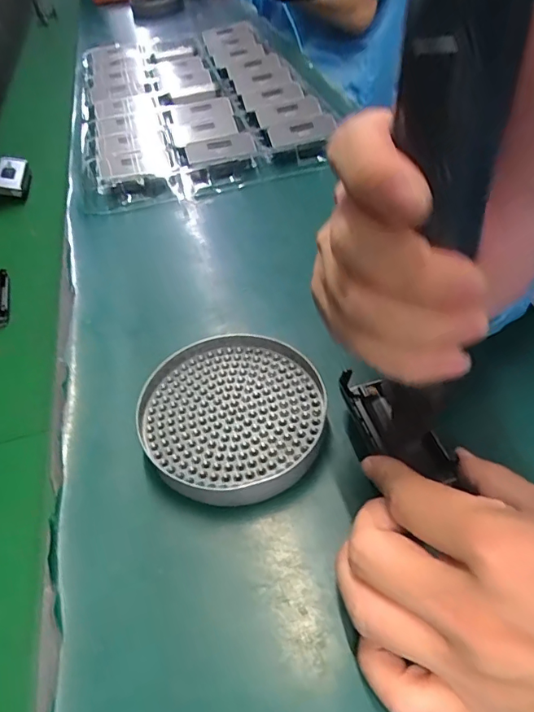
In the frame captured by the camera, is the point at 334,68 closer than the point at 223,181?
No

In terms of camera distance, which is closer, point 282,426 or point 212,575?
point 212,575

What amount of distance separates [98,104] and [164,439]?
1.634 ft

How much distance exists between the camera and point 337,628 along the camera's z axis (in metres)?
0.23

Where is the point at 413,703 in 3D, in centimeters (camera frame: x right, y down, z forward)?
(5.6, 13.3, 18.8)

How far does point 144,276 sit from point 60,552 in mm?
244

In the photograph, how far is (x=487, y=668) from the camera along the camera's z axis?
17.1 centimetres

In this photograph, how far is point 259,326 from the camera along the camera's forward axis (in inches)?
14.57

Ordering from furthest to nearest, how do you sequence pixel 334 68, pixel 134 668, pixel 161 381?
pixel 334 68 > pixel 161 381 > pixel 134 668

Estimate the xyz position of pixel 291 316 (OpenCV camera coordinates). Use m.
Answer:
(0.018, -0.030, 0.371)

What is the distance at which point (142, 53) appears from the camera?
74.7 cm

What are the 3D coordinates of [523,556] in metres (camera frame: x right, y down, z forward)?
(0.085, 0.067, 0.166)

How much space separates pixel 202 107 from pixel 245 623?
1.873 ft

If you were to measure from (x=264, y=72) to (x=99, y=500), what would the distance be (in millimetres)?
604

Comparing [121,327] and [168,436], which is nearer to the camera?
[168,436]

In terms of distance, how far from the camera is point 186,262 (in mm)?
429

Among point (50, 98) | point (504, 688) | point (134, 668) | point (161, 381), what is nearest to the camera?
point (504, 688)

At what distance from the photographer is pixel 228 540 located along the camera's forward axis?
0.837 ft

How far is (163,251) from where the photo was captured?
443 millimetres

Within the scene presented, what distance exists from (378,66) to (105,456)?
2.974 ft

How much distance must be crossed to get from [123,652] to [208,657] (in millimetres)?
40

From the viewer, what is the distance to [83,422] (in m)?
0.31

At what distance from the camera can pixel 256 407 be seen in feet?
0.99
